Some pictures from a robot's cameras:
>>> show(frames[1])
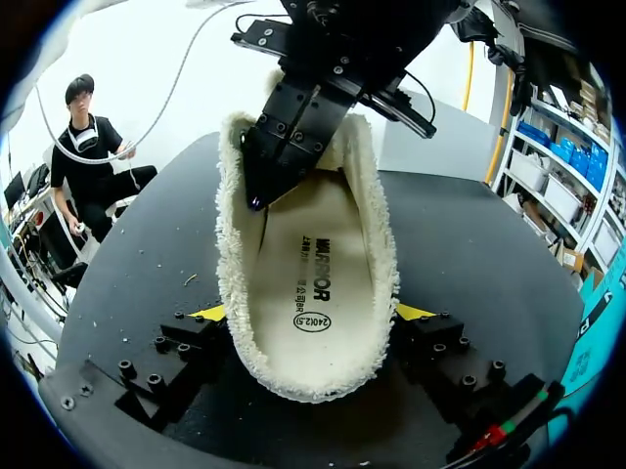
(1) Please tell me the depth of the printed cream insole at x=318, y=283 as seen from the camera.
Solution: about 10.9 cm
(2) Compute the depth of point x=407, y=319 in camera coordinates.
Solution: about 7.7 cm
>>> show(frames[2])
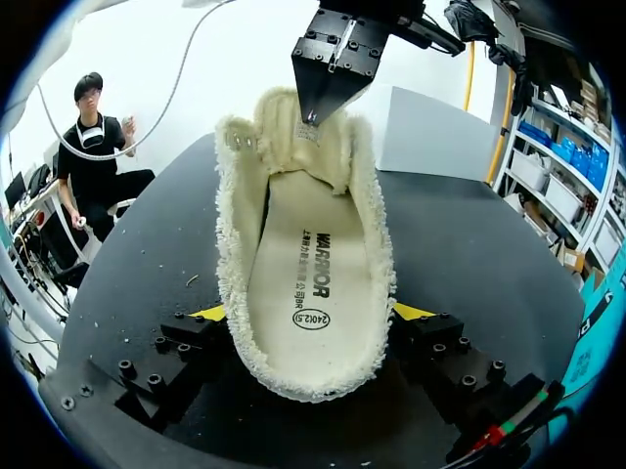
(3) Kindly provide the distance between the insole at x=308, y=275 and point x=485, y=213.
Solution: about 30.3 cm
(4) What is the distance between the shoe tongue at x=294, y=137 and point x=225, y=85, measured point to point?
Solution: about 121.7 cm
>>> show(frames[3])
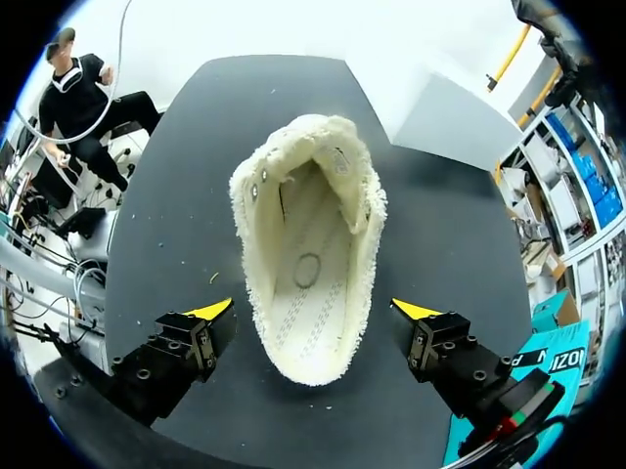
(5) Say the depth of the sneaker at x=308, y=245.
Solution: about 18.7 cm
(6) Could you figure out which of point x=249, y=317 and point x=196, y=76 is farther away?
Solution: point x=196, y=76
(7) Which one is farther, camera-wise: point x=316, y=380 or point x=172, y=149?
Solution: point x=172, y=149
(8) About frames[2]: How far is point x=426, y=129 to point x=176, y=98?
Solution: about 136.8 cm
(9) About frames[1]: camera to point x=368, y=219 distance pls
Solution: about 9.7 cm
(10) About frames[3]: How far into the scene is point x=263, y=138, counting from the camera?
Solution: about 24.8 cm
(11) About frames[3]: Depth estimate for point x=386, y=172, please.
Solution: about 25.8 cm
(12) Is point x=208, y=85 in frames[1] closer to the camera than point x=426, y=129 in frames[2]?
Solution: no
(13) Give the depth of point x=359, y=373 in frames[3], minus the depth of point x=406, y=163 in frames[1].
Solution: -15.5 cm
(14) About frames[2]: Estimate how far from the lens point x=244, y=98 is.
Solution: about 98.6 cm
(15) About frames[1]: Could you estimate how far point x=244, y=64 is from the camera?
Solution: about 81.8 cm
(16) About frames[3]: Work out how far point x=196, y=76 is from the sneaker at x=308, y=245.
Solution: about 48.1 cm
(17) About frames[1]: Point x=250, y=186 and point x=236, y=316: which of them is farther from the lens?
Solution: point x=250, y=186
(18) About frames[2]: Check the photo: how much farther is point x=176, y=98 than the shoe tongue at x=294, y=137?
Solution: about 72.4 cm
